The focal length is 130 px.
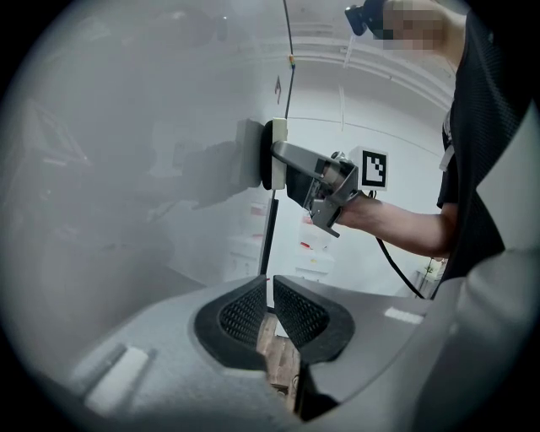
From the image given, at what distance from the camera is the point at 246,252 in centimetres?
23.7

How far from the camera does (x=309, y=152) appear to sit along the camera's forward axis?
16.2 centimetres

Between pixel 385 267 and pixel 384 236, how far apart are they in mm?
1237

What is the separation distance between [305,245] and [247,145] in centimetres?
98.7

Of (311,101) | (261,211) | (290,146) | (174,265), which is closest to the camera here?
(174,265)

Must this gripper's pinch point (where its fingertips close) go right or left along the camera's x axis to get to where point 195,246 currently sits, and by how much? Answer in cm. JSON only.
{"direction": "left", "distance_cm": 7.1}

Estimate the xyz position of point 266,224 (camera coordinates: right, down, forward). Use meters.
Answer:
(-0.012, 0.027, 0.363)

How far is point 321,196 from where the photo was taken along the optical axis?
0.708 ft

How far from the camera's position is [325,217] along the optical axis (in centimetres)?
21.5

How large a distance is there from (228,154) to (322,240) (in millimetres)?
1026

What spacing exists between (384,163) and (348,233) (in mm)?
1002

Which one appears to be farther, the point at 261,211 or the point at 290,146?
the point at 261,211

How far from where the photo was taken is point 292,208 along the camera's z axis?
1150 millimetres

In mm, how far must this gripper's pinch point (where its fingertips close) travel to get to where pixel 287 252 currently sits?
1099

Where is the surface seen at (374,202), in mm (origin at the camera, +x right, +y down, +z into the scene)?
(180, -22, 184)

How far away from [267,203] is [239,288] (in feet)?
0.89

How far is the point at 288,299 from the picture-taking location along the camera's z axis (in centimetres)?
8.4

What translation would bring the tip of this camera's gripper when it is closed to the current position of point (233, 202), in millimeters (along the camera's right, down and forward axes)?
(-53, -69, 41)

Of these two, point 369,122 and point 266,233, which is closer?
point 266,233

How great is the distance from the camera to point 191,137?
7.0cm

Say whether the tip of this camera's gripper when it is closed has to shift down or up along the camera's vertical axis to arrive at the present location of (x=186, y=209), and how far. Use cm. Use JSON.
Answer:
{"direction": "up", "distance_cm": 5.7}

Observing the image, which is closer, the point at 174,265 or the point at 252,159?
the point at 174,265

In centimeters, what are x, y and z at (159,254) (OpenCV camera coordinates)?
(-6.9, 2.5, 6.3)

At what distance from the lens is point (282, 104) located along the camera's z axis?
0.29 m

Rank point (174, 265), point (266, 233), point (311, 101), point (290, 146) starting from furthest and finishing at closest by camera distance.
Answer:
point (311, 101) → point (266, 233) → point (290, 146) → point (174, 265)

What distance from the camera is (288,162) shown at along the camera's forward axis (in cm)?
17.0

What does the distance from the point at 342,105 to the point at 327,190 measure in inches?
64.66
